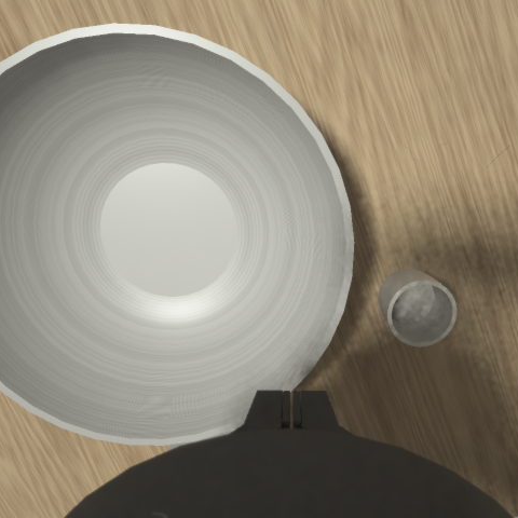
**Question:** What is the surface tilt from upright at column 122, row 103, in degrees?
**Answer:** 45

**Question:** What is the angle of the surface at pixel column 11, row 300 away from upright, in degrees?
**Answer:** 34

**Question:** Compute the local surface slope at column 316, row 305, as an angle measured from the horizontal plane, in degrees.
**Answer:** 67

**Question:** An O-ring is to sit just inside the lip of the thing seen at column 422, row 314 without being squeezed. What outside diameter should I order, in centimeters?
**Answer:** 2.8

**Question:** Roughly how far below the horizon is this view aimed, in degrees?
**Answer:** 77

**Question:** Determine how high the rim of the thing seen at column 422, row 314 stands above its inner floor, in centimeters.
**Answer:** 2.4

